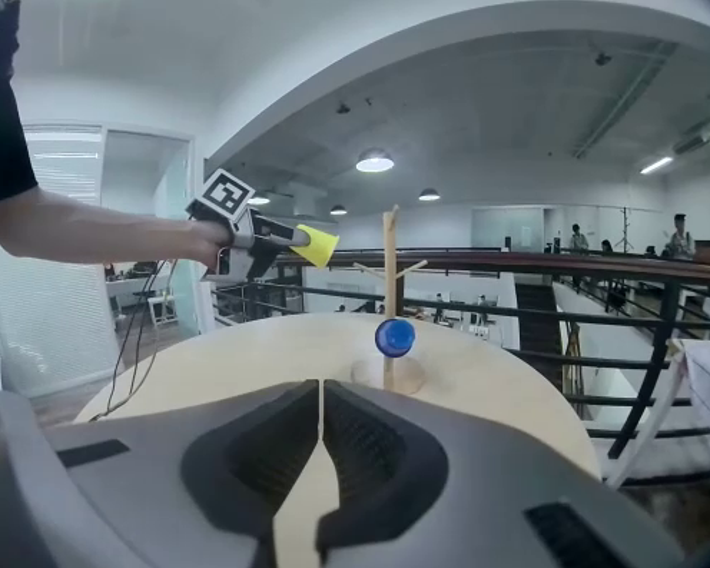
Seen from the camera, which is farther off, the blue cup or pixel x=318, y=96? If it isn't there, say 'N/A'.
Pixel x=318, y=96
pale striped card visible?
No
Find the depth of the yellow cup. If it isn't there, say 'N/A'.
37.7 cm
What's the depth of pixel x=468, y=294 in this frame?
538.5 cm
